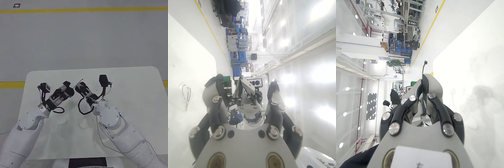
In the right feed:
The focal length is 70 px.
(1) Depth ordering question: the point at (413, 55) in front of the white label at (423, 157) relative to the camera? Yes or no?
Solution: No
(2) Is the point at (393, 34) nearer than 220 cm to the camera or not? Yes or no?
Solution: No
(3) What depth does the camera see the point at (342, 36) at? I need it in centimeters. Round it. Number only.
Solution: 383
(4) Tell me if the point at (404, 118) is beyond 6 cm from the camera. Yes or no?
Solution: Yes
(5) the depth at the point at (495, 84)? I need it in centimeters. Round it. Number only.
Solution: 20
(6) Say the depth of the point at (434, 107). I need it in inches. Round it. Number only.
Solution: 3
